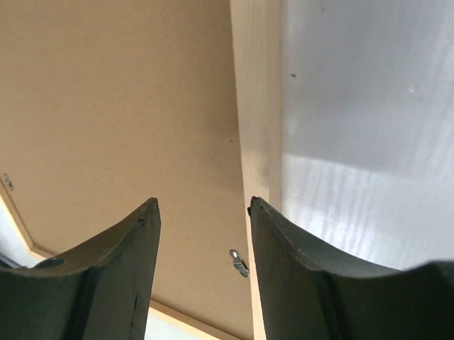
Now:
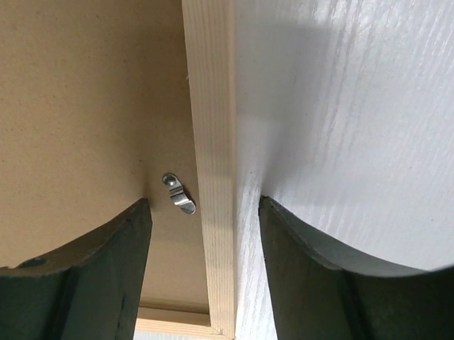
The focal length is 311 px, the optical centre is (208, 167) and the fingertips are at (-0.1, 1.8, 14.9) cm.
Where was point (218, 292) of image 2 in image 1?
[263, 333]
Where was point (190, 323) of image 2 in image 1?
out of view
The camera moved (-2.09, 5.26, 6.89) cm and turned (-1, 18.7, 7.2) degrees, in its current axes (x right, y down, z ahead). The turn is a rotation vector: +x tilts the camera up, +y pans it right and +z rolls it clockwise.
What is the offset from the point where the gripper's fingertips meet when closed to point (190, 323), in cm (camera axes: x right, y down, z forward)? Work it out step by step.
Same point in image 1: out of view, so can't triangulate
Depth by eye ≈ 19.4 cm
Right of the camera ≈ -1.1 cm
Down from the camera ≈ 9.9 cm
From the fingertips = (right, down, depth) − fingertips = (-1.1, 9.9, 19.4) − (-0.1, 1.8, 14.9) = (-1.0, 8.1, 4.5) cm
Would closing now pinch that exact spot? no
